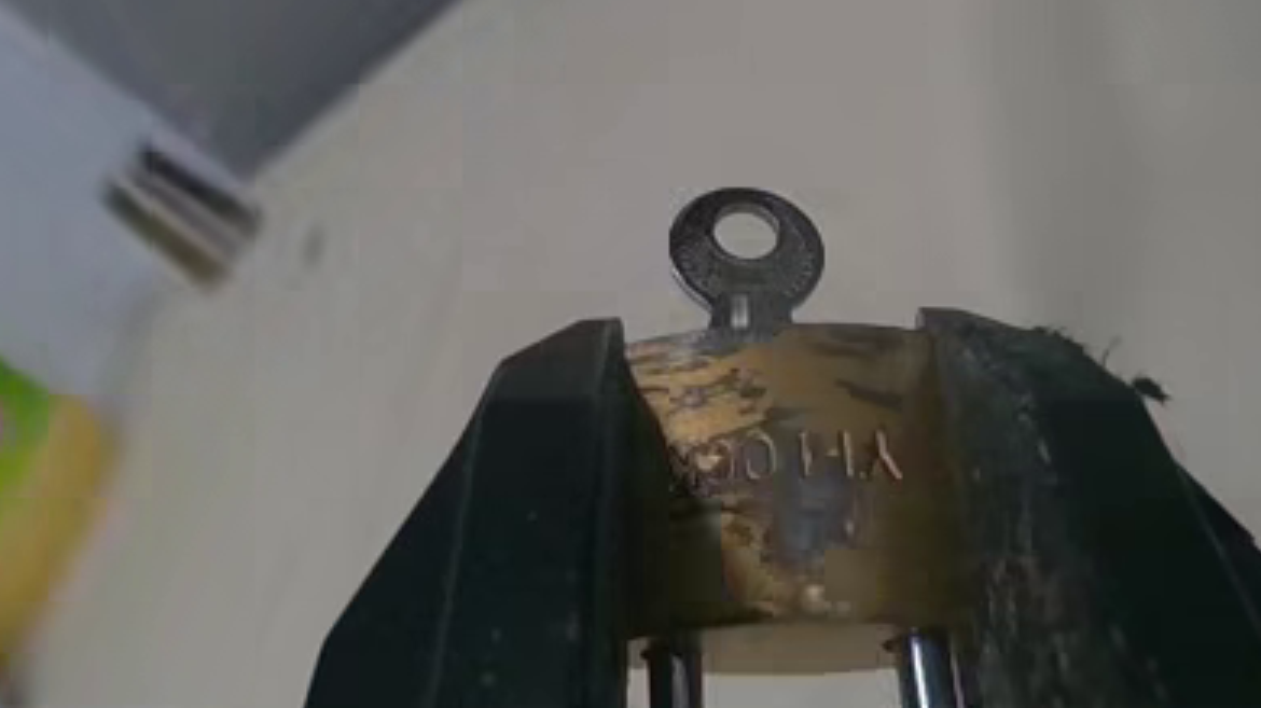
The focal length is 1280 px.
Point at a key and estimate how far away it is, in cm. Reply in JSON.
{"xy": [742, 253], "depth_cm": 11.7}
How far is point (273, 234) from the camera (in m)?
0.69
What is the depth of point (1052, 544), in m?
0.07
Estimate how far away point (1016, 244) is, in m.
0.25
